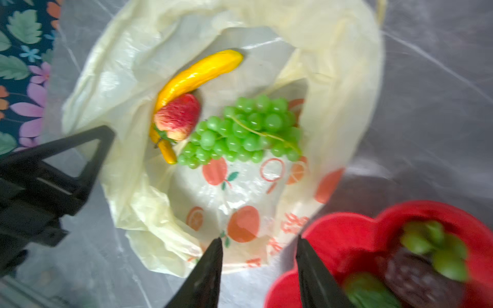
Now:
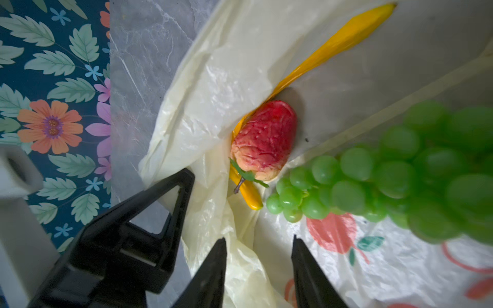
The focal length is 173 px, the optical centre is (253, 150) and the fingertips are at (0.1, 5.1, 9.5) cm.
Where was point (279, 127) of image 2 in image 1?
[186, 108]
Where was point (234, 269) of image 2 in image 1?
[146, 199]
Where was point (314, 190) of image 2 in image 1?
[199, 141]
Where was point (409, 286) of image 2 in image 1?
[247, 196]
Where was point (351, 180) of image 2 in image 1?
[209, 130]
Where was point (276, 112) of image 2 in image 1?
[185, 99]
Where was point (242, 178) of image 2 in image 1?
[160, 137]
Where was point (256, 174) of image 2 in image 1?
[168, 133]
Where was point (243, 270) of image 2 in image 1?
[153, 200]
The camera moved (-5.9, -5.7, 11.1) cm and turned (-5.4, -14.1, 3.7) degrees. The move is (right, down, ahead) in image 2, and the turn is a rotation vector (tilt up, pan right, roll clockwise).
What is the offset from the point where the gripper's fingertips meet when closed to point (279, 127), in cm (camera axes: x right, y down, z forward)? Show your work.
Same point in image 1: (186, 108)
Lens distortion: small
Corrected for the turn = (186, 108) rotated by (5.4, 14.1, -3.7) degrees = (228, 96)
Shift in x = 228 − 279 = -51 px
Pixels from centre = 228 − 253 = -25 px
Depth = (focal length × move right − pixels from centre × move ahead) ÷ shift = (173 × (-5.9) − (-25) × 11.1) ÷ (-51) = (-1020.7 − (-277.5)) ÷ (-51) = -743.2 ÷ (-51) = 14.6 cm
Right of the camera = (x − centre x) × depth ÷ focal length = (279 − 253) × 14.6 ÷ 173 = 2.2 cm
Down from the camera = (y − centre y) × depth ÷ focal length = (127 − 150) × 14.6 ÷ 173 = -1.9 cm
From the fingertips = (right, down, depth) − fingertips = (2.2, -1.9, 14.6) − (0.1, 5.1, 9.5) = (2.1, -7.0, 5.1) cm
Is that point where the fingertips would close? no
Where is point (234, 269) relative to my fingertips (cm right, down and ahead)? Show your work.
Same point in image 1: (146, 199)
Lens distortion: small
Corrected for the turn = (146, 199) rotated by (5.4, 14.1, -3.7) degrees = (202, 182)
Shift in y = 182 − 269 = -87 px
Pixels from centre = 182 − 150 = 32 px
Depth = (focal length × move down − pixels from centre × move ahead) ÷ shift = (173 × (-5.7) − 32 × 11.1) ÷ (-87) = (-986.1 − 355.2) ÷ (-87) = -1341.3 ÷ (-87) = 15.4 cm
Right of the camera ≈ -1.7 cm
Down from the camera ≈ 9.9 cm
From the fingertips = (right, down, depth) − fingertips = (-1.7, 9.9, 15.4) − (0.1, 5.1, 9.5) = (-1.8, 4.8, 5.9) cm
Is that point where the fingertips would close? no
